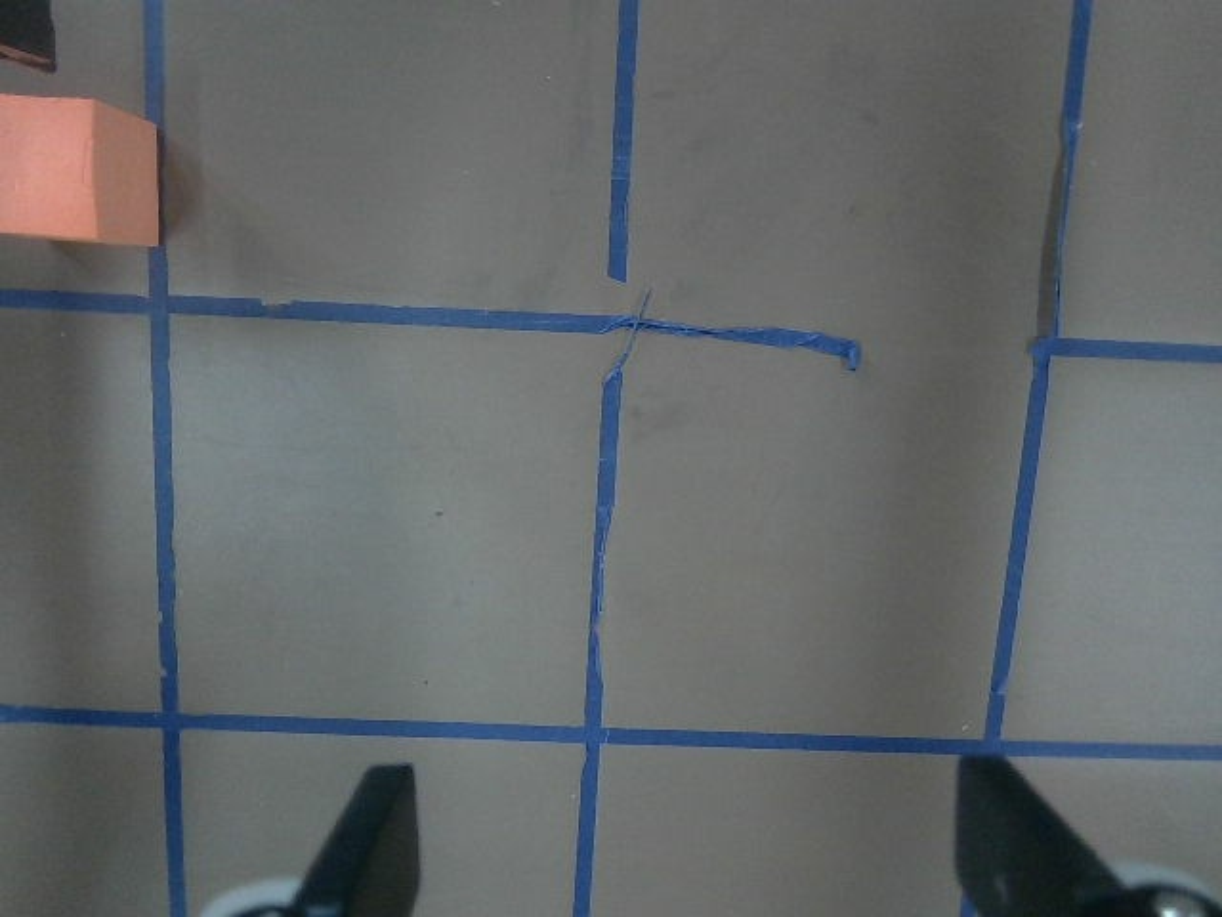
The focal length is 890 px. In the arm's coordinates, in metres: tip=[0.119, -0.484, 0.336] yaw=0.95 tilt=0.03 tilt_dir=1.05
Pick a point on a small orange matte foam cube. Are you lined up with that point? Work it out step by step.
Small orange matte foam cube: pixel (79, 157)
Going straight down, the gripper lands at: (621, 504)
Gap right in the image: about -0.247 m
Gap up in the image: about 0.176 m
Image right, in the arm's axes = (cos(yaw), sin(yaw)) = (cos(0.95), sin(0.95)) = (0.582, 0.813)
Image up, in the arm's axes = (-sin(yaw), cos(yaw)) = (-0.813, 0.582)
Move = gap right * image right + gap up * image up = -0.247 * (0.582, 0.813) + 0.176 * (-0.813, 0.582) = (-0.287, -0.098) m
Goal = tip + move = (0.119, -0.484) + (-0.287, -0.098) = (-0.168, -0.582) m
Length of the move = sqrt((-0.287)^2 + (-0.098)^2) = 0.303 m
Lined up (within 0.02 m)? 0.303 >= 0.02, so no
